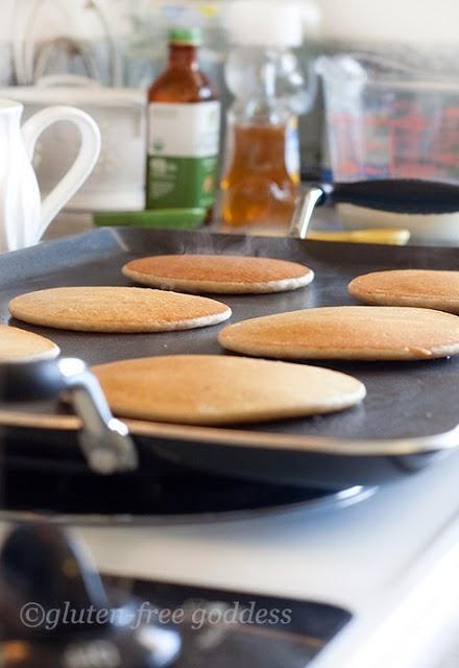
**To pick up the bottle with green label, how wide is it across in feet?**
My estimate is 0.2 ft.

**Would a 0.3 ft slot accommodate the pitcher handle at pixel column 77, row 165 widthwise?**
Yes.

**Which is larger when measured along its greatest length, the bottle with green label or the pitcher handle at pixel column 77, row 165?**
The bottle with green label, at its longest.

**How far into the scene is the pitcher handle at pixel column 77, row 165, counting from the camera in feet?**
Close to 4.3 ft.

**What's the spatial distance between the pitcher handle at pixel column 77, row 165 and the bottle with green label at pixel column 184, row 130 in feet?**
Just about 0.7 ft.

